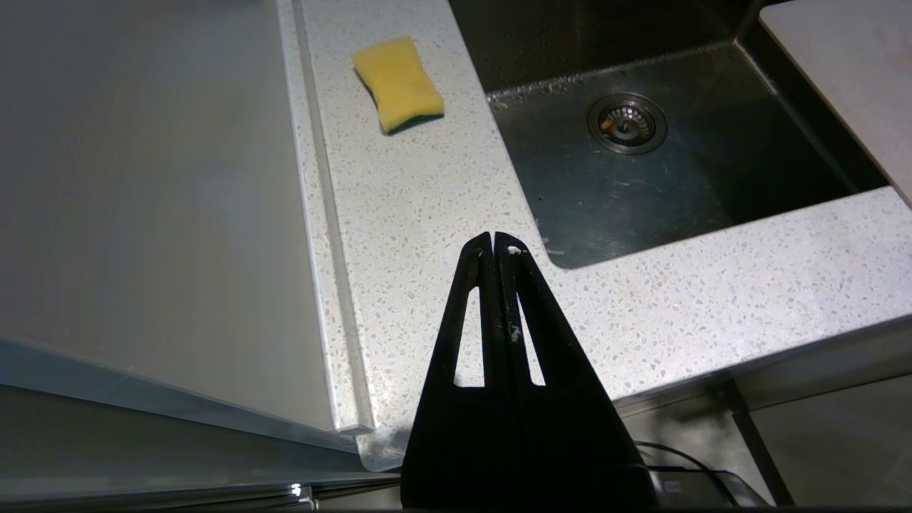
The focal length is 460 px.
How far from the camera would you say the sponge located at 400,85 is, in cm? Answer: 42.7 cm
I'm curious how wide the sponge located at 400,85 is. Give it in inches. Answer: 2.2 in
